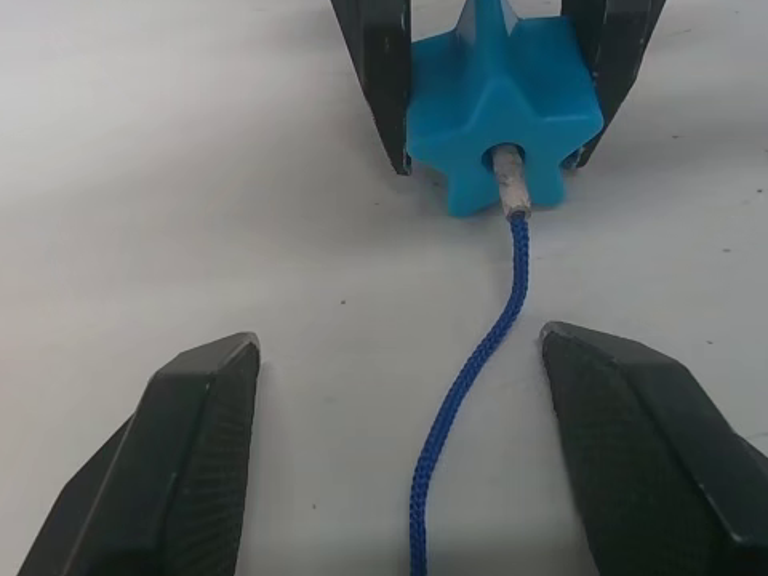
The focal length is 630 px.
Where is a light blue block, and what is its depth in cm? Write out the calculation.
Position in the image: (503, 77)
Edge pixels: (409, 105), (591, 84)
Span in the image = sqrt((591 - 409)^2 + (105 - 84)^2) = 183 px
Physical span ≈ 2.9 cm
Depth = focal length * physical span / span in the image = 630 * 2.9 / 183 = 10.0 cm
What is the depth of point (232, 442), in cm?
8.1
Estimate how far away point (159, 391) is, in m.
0.07
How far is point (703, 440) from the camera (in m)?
0.06
